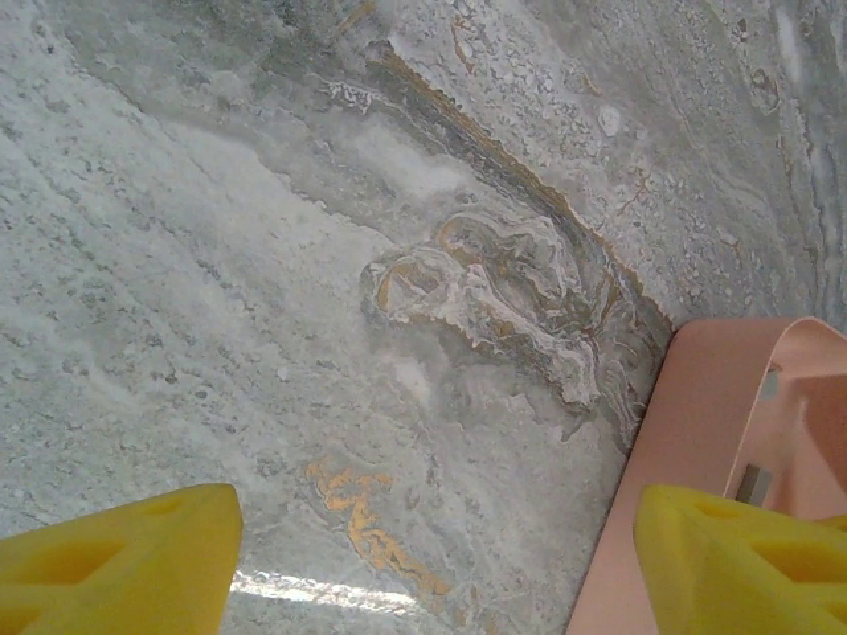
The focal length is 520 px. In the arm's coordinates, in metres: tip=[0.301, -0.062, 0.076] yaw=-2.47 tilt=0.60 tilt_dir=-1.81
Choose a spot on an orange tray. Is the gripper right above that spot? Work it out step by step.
Orange tray: pixel (745, 423)
Spot straight below the gripper: (330, 422)
Offset right in the image: about 0.124 m
Offset up in the image: about -0.006 m
Image right, in the arm's axes = (cos(yaw), sin(yaw)) = (cos(-2.47), sin(-2.47)) = (-0.783, -0.622)
Image up, in the arm's axes = (-sin(yaw), cos(yaw)) = (0.622, -0.783)
Move = offset right * image right + offset up * image up = 0.124 * (-0.783, -0.622) + (-0.006) * (0.622, -0.783) = (-0.101, -0.072) m
Target = tip + move = (0.301, -0.062) + (-0.101, -0.072) = (0.200, -0.134) m
Distance to move = sqrt((-0.101)^2 + (-0.072)^2) = 0.124 m
Lined up (within 0.02 m)? 0.124 >= 0.02, so no
